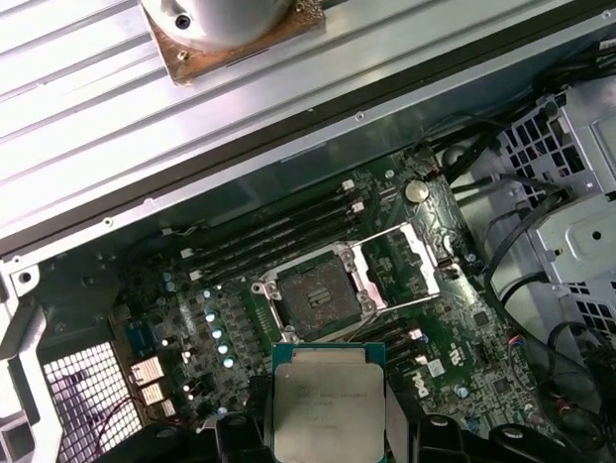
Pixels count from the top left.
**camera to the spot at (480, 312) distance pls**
33.7 cm

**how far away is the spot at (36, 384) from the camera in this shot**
20.7 cm

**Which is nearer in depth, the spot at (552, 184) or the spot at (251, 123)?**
The spot at (552, 184)

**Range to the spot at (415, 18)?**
37.2 cm

